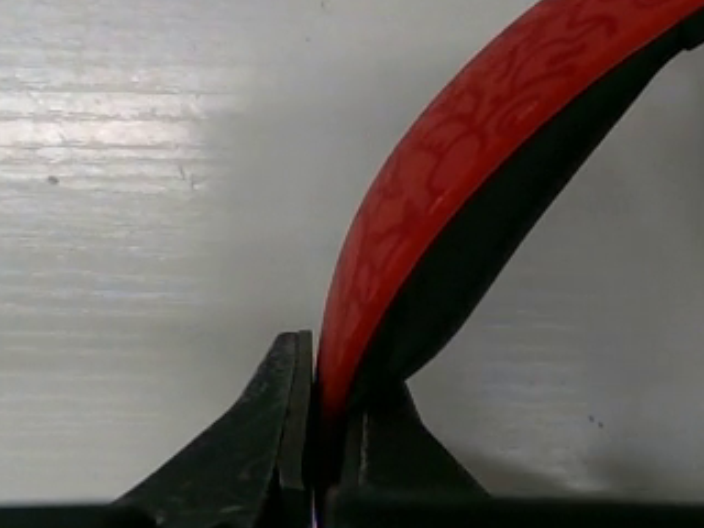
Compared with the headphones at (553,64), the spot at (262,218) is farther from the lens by 4 in.
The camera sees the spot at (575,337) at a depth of 8 in.
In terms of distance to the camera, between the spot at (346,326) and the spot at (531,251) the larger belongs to the spot at (531,251).
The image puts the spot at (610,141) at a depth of 8 in.
